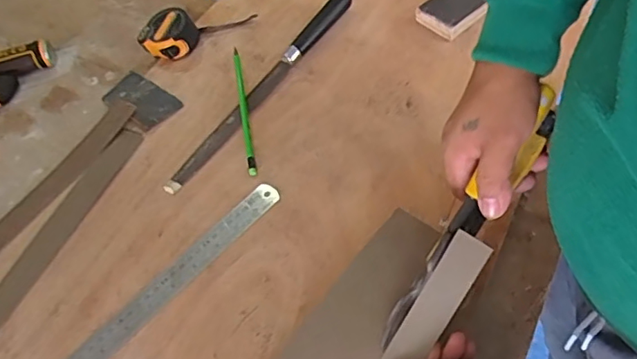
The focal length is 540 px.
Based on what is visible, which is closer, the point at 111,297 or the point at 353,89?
the point at 111,297

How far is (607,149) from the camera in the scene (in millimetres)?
277

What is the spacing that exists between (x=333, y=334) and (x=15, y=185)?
0.403 m

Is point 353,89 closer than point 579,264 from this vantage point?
No

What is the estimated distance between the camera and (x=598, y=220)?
0.970ft

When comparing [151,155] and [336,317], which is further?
[151,155]

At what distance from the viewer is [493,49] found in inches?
15.82

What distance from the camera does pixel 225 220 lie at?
0.536 m

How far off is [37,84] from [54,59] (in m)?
0.043

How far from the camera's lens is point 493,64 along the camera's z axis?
40.4 centimetres

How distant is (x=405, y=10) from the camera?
2.243 ft

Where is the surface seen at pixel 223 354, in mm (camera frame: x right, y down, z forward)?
(-79, 147, 468)

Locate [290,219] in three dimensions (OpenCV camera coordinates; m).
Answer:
(-0.027, 0.039, 0.533)

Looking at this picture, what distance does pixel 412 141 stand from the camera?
22.34 inches

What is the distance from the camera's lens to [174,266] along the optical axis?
521mm

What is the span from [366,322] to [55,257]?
0.311 m

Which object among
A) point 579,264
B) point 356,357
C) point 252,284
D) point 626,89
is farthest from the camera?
point 252,284

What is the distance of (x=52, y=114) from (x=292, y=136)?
302 millimetres

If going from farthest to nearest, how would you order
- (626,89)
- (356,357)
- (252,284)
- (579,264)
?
(252,284) > (356,357) > (579,264) > (626,89)

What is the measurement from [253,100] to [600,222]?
0.415m

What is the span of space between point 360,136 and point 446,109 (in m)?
0.100

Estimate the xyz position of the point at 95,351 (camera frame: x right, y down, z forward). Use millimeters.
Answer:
(-191, 147, 482)

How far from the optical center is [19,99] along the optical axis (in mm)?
687
